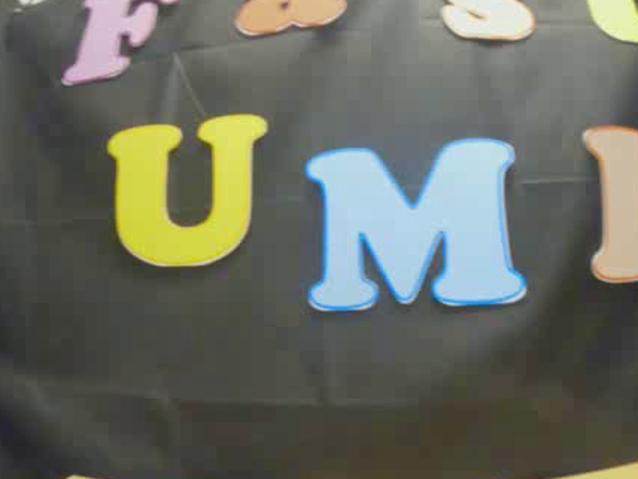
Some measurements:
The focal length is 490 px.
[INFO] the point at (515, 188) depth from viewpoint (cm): 73.4
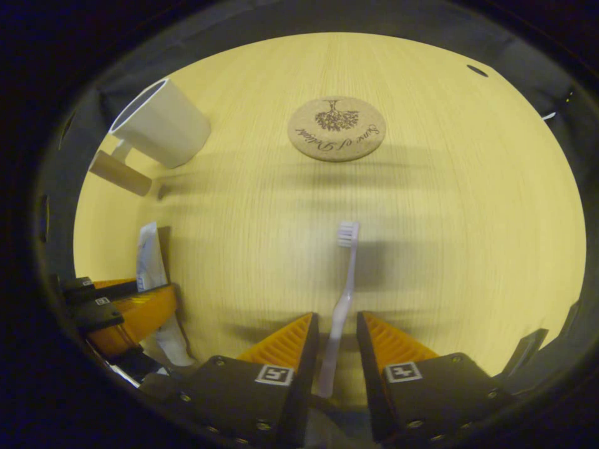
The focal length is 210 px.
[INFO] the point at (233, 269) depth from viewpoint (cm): 14.7
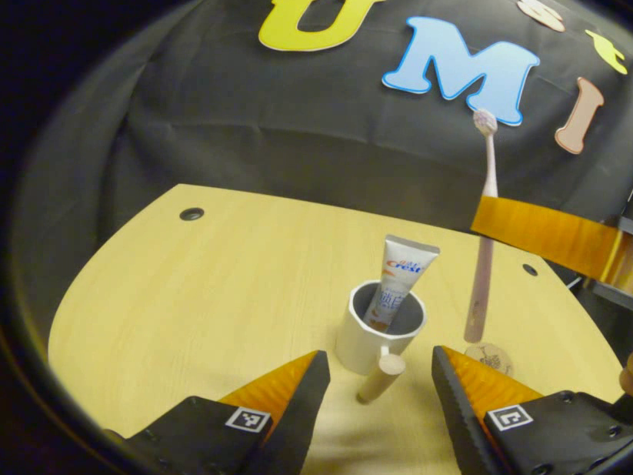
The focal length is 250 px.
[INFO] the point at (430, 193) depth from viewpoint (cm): 62.7
